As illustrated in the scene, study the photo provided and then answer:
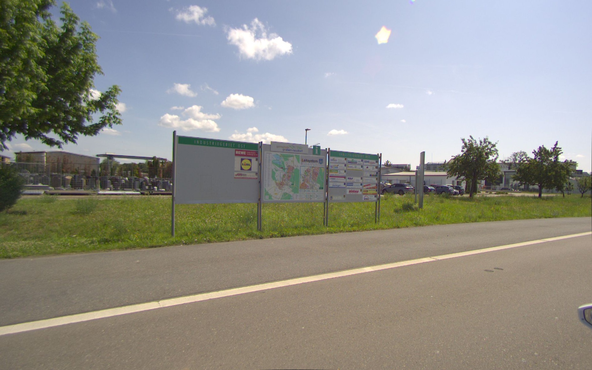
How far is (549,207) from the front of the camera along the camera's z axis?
2094cm

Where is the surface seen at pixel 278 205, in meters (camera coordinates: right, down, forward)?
(-0.85, 0.76, 13.26)

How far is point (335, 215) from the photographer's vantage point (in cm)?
1230

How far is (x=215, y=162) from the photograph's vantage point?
29.1 ft

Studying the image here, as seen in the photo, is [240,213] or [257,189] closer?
[257,189]

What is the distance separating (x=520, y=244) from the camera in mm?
8248

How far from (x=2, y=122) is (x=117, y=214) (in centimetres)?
376

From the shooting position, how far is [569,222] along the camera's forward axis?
45.5 ft

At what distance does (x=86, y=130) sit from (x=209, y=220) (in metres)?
4.67

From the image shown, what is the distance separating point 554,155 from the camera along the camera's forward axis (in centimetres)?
3633

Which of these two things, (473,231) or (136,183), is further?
(136,183)

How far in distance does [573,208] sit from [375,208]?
678 inches

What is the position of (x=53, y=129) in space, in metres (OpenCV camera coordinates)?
(-8.07, -1.83, 10.00)

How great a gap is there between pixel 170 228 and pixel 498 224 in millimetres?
12496

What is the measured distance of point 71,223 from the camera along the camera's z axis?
8248 mm

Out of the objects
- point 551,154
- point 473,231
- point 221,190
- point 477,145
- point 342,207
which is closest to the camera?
point 221,190

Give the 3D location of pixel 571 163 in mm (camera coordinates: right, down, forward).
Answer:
(31762, -2668, 35259)

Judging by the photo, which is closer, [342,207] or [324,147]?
[324,147]

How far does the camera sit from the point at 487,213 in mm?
16050

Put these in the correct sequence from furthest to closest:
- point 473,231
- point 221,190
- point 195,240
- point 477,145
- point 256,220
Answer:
point 477,145
point 473,231
point 256,220
point 221,190
point 195,240

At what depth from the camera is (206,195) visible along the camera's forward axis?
28.8ft

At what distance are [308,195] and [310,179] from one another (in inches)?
21.4

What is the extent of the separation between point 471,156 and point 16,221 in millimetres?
30259
